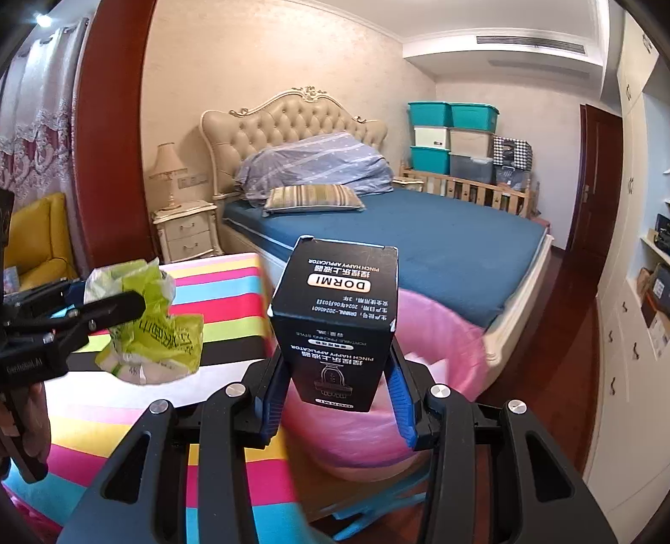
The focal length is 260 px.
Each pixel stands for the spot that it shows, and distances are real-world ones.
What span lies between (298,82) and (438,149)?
1893 millimetres

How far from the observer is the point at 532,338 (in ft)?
4.29

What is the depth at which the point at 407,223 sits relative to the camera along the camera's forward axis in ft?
4.20

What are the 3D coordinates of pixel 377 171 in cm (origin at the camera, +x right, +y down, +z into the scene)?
(35.5, -85.6, 209.6)

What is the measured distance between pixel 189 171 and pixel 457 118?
9.710 feet

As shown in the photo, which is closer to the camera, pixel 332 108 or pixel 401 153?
pixel 332 108

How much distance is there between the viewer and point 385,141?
298.6 cm

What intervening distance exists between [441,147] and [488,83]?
1.54 meters

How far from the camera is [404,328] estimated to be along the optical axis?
1.298 ft

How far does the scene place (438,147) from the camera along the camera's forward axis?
114.35 inches

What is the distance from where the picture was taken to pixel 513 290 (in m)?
0.75

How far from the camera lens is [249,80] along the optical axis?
1743 mm

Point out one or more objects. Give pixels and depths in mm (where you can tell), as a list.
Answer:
- nightstand (187, 230): 1593 mm
- pink-lined trash bin (438, 336): 350 mm
- yellow armchair (35, 235)
- black DORMI box (336, 319): 80 mm

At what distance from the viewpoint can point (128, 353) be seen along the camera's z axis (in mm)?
126

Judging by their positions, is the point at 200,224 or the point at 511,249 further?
the point at 200,224

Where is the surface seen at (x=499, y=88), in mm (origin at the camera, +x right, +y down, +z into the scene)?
(2370, -2677, 2526)

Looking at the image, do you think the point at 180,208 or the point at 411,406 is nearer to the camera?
the point at 411,406

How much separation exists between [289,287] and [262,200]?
168.8cm
